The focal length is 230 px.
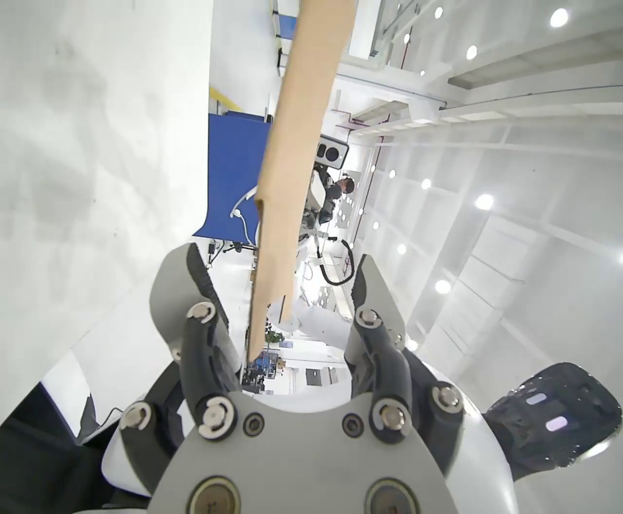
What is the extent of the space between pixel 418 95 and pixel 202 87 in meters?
6.999

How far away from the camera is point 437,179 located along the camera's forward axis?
5.789 m

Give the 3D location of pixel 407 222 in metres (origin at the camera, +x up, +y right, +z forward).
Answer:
(1.157, 2.926, 6.499)

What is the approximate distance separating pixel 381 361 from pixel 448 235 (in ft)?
20.067

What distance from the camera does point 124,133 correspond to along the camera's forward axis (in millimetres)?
280

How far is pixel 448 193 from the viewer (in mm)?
5370

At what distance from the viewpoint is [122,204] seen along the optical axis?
0.298 meters

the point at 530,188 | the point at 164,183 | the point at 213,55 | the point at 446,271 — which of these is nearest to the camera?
the point at 164,183

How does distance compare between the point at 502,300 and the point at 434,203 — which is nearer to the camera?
the point at 502,300

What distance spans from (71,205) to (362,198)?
8.919 metres

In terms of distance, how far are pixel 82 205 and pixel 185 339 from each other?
0.261 m

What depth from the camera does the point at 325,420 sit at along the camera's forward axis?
0.062 meters

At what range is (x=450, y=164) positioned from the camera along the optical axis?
17.947 feet

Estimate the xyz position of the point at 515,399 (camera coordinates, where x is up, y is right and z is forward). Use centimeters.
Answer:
(-27.6, 42.9, 43.6)

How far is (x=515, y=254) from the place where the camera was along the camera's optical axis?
156.79 inches

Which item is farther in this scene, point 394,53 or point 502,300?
point 394,53

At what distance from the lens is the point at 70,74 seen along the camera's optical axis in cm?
18.7

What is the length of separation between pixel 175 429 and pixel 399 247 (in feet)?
23.502

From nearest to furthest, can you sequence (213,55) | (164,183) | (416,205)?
(164,183) < (213,55) < (416,205)

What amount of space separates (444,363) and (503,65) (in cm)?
600.2

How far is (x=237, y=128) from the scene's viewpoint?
40.70 inches

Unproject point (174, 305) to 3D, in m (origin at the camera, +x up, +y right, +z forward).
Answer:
(-0.017, -0.051, 0.090)

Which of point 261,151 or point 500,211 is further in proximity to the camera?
point 500,211
